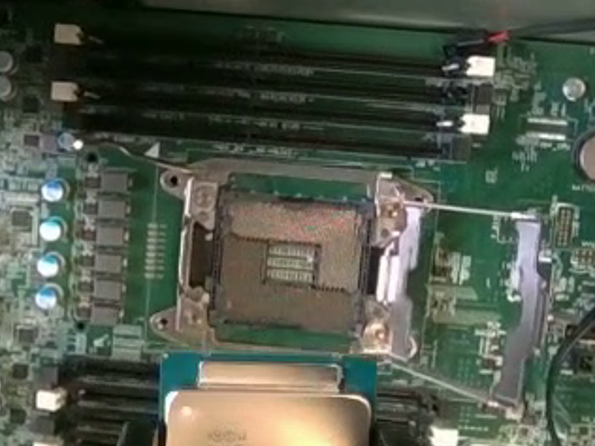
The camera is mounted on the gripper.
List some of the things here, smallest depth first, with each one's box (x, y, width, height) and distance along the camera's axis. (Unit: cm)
1. black RAM slot: [64, 64, 426, 40], 27.8 cm
2. blue capacitor: [40, 177, 28, 26], 28.3 cm
3. black RAM slot: [79, 92, 379, 40], 28.4 cm
4. blue capacitor: [38, 216, 28, 27], 28.5 cm
5. blue capacitor: [36, 252, 28, 28], 28.6 cm
6. black RAM slot: [66, 111, 405, 49], 28.7 cm
7. blue capacitor: [34, 284, 28, 27], 28.7 cm
8. black RAM slot: [60, 356, 100, 26], 29.3 cm
9. black RAM slot: [72, 376, 86, 27], 29.3 cm
10. black RAM slot: [68, 397, 88, 26], 29.4 cm

